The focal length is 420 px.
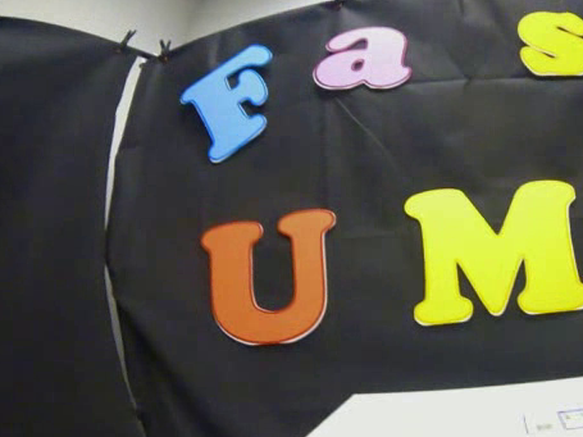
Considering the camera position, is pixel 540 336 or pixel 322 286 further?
pixel 322 286

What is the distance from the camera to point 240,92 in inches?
38.53

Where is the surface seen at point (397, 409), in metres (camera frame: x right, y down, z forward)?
(0.121, 0.269, 0.446)

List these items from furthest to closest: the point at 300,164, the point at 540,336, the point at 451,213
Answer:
the point at 300,164 → the point at 451,213 → the point at 540,336

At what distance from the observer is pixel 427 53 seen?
865mm

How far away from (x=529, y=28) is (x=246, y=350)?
3.361 feet

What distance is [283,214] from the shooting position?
85.3 centimetres

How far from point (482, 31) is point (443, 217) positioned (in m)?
0.55

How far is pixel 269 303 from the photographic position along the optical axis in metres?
0.81

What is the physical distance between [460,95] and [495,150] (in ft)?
0.55

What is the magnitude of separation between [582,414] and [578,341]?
1.171 ft

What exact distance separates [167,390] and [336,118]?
75.7 cm

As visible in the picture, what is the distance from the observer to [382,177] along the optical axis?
809 millimetres

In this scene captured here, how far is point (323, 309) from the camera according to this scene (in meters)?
0.77

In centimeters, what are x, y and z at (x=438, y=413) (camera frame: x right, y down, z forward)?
(15.9, 25.4, 39.8)

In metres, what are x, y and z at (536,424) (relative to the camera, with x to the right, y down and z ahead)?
(0.228, 0.227, 0.295)

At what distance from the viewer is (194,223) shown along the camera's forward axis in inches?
35.75

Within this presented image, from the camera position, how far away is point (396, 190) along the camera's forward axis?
0.79m

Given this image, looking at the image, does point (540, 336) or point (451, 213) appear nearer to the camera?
point (540, 336)

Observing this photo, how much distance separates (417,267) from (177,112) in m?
0.76

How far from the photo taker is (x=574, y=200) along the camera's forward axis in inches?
25.65

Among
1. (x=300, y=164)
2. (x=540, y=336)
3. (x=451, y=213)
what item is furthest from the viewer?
(x=300, y=164)

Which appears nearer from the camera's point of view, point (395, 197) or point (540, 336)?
point (540, 336)
